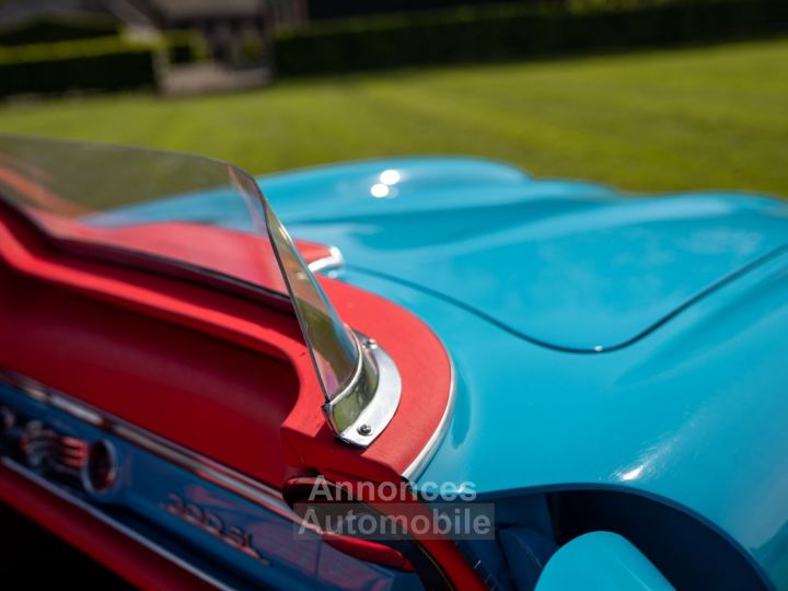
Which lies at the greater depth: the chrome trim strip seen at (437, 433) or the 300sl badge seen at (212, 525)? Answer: The 300sl badge.
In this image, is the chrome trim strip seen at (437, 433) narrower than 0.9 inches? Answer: Yep.
